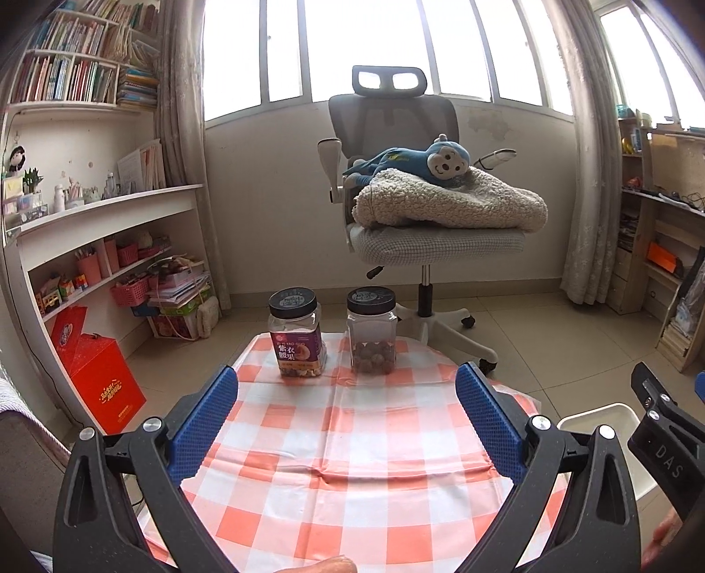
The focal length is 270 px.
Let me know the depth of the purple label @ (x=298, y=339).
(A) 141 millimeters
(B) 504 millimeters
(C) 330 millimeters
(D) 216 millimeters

(B)

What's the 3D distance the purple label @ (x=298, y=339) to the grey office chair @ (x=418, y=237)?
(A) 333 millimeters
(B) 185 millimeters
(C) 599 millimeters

(A)

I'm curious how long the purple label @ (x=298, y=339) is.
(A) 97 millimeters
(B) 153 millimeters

(A)

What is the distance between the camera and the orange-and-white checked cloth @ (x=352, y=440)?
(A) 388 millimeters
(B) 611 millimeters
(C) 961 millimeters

(A)

